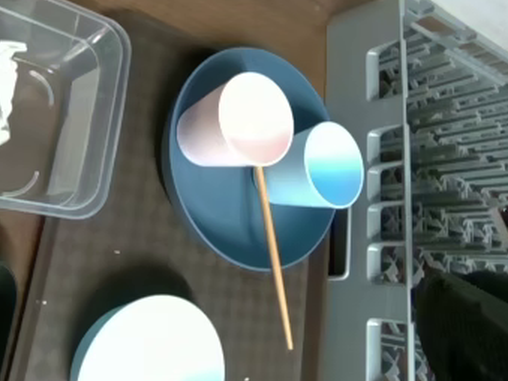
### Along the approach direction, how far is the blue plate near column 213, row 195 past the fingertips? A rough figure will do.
Approximately 0.31 meters.

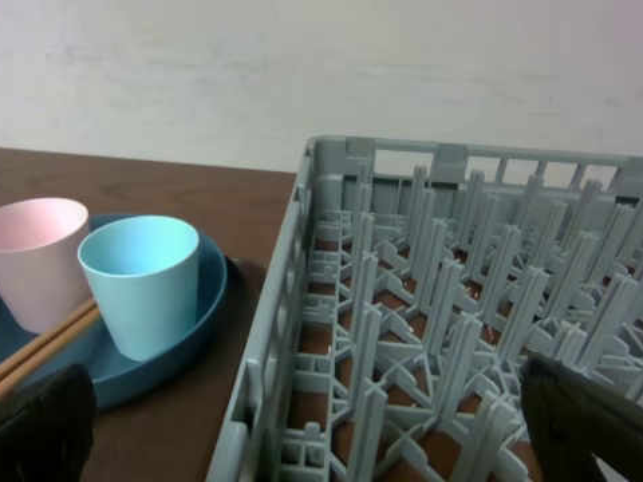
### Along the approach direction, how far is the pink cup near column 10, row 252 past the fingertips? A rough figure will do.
Approximately 0.17 meters.

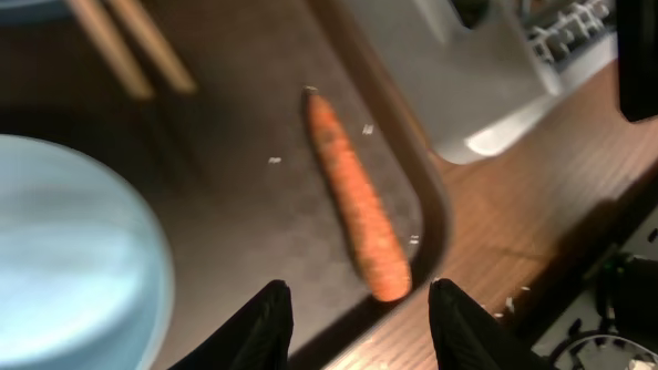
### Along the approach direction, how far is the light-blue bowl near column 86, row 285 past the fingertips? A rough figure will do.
Approximately 0.06 meters.

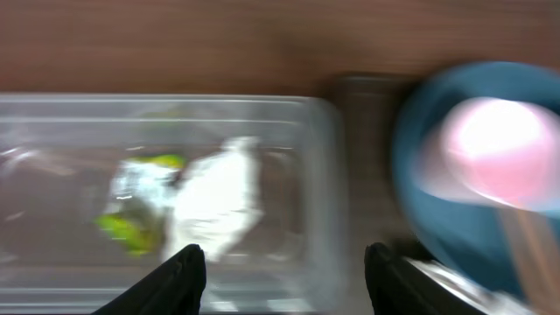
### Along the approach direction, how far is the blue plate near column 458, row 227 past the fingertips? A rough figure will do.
Approximately 0.14 meters.

